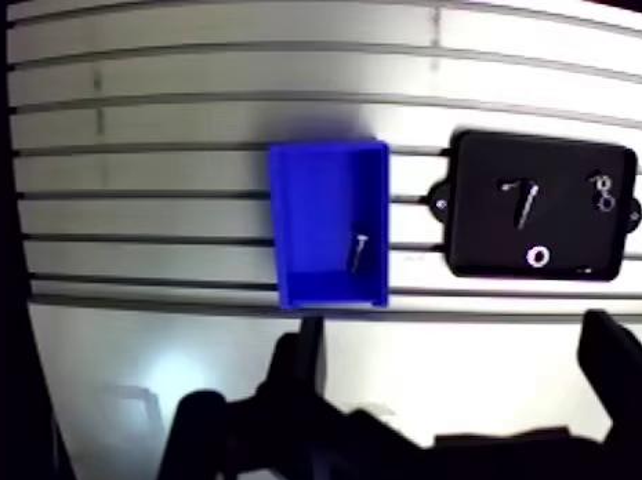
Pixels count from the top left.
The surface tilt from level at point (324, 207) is 1°.
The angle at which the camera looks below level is 74°.
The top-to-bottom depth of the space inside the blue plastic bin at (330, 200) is 2.8 inches.
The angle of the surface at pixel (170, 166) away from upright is 90°.
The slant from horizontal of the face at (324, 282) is 67°.
